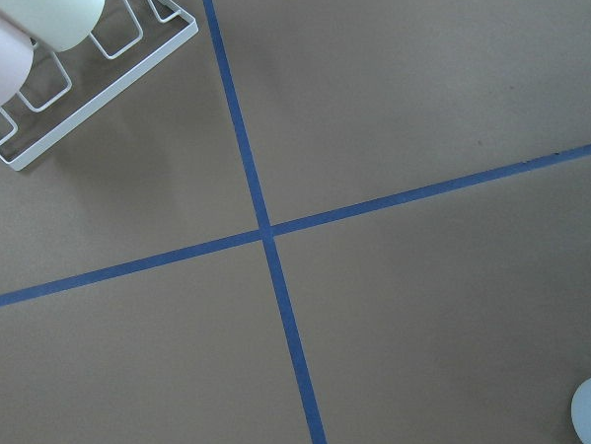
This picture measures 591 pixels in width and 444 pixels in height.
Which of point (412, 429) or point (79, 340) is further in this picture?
point (79, 340)

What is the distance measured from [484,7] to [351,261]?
312mm

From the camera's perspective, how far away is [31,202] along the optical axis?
1.334 feet

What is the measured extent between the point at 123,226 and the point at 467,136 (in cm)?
31.3

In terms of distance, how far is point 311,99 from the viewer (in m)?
0.437

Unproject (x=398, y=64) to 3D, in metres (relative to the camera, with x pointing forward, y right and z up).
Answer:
(0.448, 0.100, 0.154)

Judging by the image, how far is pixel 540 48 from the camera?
17.66 inches

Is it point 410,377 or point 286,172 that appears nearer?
point 410,377

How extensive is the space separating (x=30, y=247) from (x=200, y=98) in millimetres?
201

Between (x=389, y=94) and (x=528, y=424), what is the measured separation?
297mm

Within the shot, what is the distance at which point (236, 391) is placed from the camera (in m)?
0.339

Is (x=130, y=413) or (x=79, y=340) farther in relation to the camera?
(x=79, y=340)

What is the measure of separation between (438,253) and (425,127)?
0.397 feet

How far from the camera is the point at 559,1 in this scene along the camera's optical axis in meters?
0.471

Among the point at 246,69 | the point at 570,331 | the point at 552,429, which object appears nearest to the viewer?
the point at 552,429

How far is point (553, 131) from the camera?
41.2 centimetres

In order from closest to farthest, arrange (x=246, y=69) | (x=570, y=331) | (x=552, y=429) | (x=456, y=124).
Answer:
(x=552, y=429) < (x=570, y=331) < (x=456, y=124) < (x=246, y=69)

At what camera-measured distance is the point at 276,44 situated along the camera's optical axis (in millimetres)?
464

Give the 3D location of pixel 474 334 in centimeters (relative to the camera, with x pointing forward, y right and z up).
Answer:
(34.7, 13.5, -8.6)

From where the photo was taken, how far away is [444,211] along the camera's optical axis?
387 millimetres

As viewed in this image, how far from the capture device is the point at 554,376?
333 millimetres

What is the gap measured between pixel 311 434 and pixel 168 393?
109mm

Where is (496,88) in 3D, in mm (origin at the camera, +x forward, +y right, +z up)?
(433, 191, 127)
